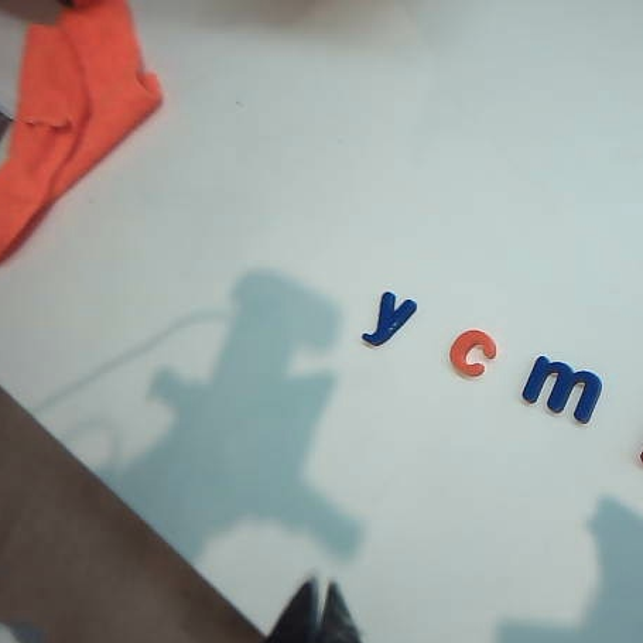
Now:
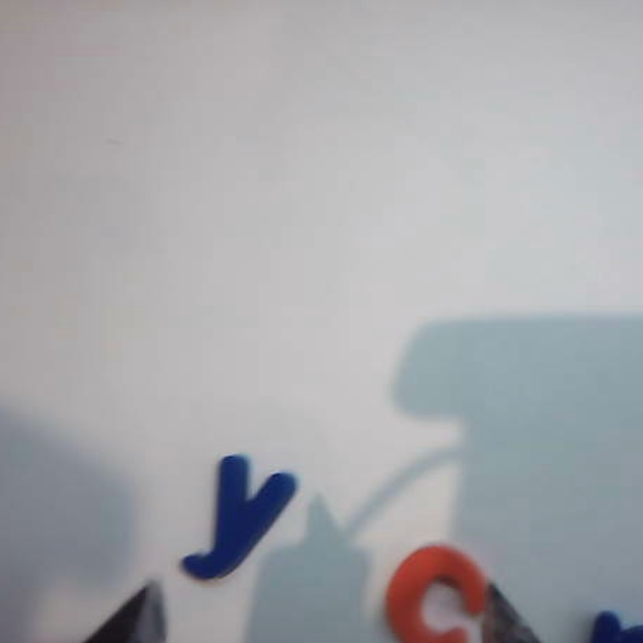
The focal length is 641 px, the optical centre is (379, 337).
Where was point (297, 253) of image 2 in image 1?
[429, 200]
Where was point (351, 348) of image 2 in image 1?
[449, 245]
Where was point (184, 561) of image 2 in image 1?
[362, 337]
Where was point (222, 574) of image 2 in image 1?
[379, 343]
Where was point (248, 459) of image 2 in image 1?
[394, 294]
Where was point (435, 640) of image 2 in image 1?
[468, 367]
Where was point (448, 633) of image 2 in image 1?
[474, 365]
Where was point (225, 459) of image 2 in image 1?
[384, 293]
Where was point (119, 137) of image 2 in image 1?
[346, 138]
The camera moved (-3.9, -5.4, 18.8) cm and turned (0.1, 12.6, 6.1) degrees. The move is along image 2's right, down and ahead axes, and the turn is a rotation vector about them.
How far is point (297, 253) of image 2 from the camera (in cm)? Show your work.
Match in image 1: (429, 200)
Lens distortion: small
Corrected for the turn = (429, 200) rotated by (-0.1, -12.6, -6.1) degrees = (273, 203)
Shift in y = 203 - 253 = -50 px
Pixels from centre = 203 - 337 = -134 px
Depth = (focal length × move down - pixels from centre × move ahead) / shift = (641 × (-5.4) - (-134) × 18.8) / (-50) = (-3461.4 - (-2519.2)) / (-50) = -942.2 / (-50) = 18.8 cm
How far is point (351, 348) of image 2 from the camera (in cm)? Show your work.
Match in image 1: (449, 245)
Lens distortion: small
Corrected for the turn = (449, 245) rotated by (-0.1, -12.6, -6.1) degrees = (298, 247)
Shift in y = 247 - 348 = -101 px
Pixels from centre = 247 - 337 = -90 px
Depth = (focal length × move down - pixels from centre × move ahead) / shift = (641 × (-5.4) - (-90) × 18.8) / (-101) = (-3461.4 - (-1692)) / (-101) = -1769.4 / (-101) = 17.5 cm
